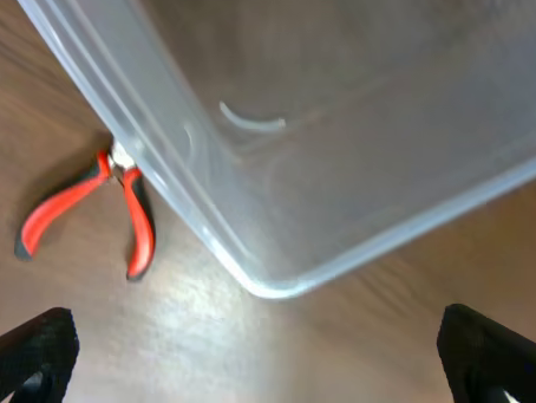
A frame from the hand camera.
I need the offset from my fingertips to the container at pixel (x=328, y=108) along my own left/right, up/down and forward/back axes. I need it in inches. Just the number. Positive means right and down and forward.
(1.6, -0.7, 6.0)
